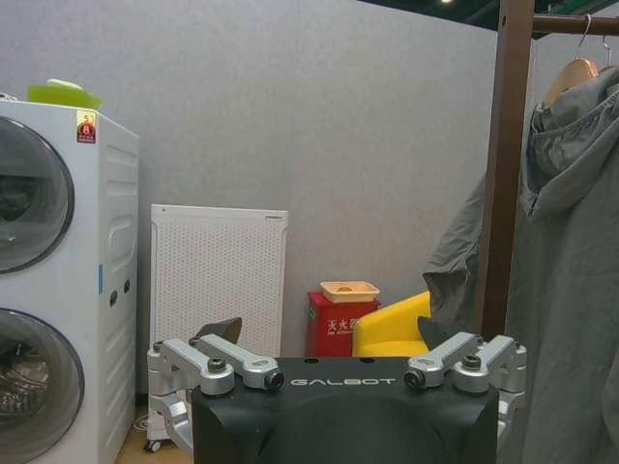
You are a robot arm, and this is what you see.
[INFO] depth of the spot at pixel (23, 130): 109 cm
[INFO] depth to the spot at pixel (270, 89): 195 cm
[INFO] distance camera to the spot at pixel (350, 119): 208 cm
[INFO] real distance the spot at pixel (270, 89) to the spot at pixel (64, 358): 148 cm
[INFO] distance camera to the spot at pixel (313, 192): 207 cm
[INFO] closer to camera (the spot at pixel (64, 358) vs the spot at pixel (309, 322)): The spot at pixel (64, 358)
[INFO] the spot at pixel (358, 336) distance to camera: 180 cm
